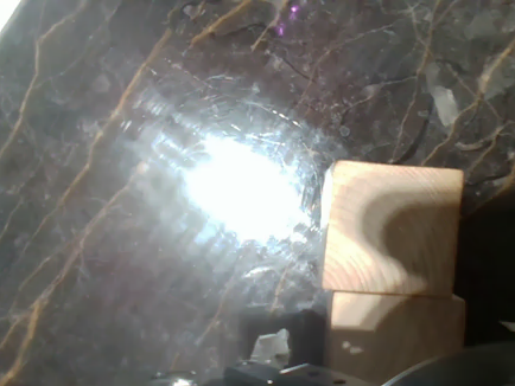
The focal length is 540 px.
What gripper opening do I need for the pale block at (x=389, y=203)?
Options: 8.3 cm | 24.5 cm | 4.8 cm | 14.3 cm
4.8 cm
